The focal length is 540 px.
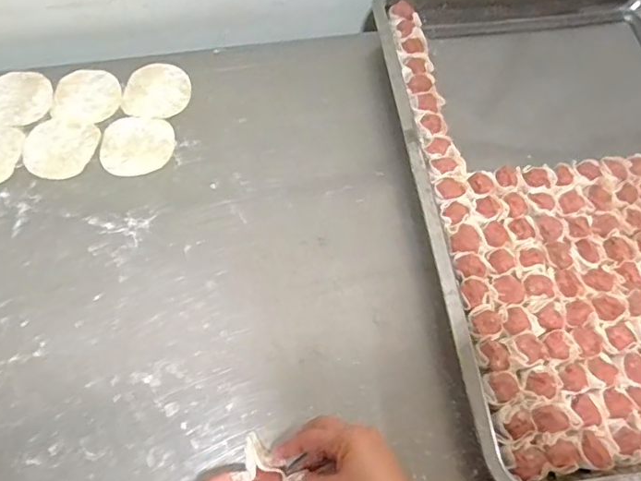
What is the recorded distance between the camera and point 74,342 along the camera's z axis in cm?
51.3

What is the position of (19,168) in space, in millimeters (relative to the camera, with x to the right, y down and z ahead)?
(-333, -80, 602)

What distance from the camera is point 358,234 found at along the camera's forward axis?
57.5 cm

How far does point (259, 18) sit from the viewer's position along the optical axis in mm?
741

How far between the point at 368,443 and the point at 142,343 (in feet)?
0.774

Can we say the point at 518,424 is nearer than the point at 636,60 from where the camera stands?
Yes

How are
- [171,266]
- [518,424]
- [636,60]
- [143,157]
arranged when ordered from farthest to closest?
1. [636,60]
2. [143,157]
3. [171,266]
4. [518,424]

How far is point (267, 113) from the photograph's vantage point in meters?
0.664

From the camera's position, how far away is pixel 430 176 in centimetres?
56.8

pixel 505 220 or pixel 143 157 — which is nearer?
pixel 505 220

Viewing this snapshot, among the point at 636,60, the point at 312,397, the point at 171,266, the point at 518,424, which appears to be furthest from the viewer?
the point at 636,60

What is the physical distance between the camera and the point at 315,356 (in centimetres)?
51.5

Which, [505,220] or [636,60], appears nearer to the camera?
[505,220]

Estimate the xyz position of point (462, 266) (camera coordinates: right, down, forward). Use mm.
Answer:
(137, 25, 525)

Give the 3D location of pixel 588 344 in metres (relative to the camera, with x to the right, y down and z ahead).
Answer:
(0.240, 0.093, 0.486)

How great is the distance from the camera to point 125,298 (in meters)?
0.537

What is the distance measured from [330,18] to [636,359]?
55.9cm

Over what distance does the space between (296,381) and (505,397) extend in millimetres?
186

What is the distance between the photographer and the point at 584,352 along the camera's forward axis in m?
0.485

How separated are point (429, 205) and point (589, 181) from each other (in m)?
0.181

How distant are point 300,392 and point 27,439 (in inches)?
9.66

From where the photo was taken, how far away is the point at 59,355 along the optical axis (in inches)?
19.93

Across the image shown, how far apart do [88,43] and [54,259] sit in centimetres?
35.4
